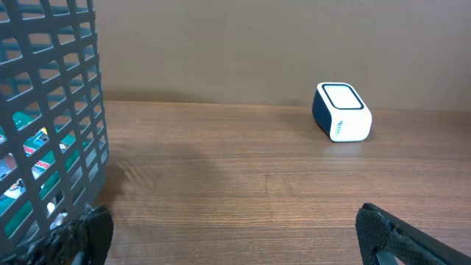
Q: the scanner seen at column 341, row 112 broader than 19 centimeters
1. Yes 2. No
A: 2. No
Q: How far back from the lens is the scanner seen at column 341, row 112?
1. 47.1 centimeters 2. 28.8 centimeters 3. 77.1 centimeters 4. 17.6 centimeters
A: 1. 47.1 centimeters
